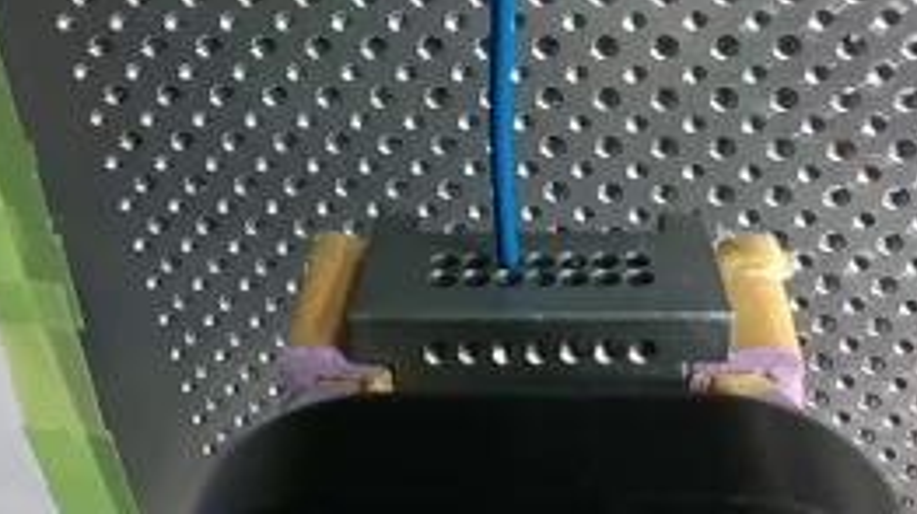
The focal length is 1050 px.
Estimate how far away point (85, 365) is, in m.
0.473
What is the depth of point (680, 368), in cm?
11.1
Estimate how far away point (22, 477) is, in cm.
52.4
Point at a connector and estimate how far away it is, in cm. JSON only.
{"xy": [540, 323], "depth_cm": 10.9}
